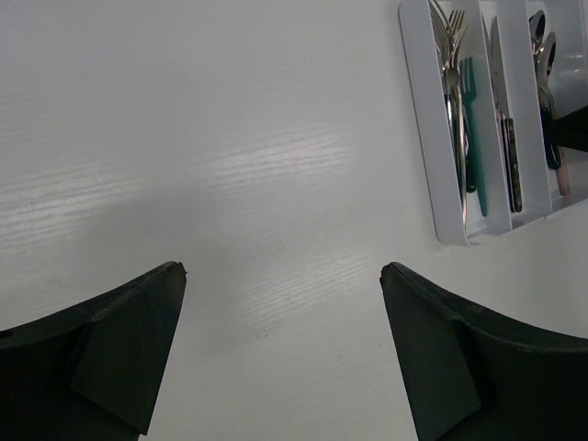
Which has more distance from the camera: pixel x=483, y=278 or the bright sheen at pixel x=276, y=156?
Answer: pixel x=483, y=278
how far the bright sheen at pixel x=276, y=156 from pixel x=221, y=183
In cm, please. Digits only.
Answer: 5.2
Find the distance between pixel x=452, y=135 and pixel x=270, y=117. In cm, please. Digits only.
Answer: 20.4
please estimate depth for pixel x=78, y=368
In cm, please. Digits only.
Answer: 7.7
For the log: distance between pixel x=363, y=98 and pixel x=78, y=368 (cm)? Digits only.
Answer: 32.3
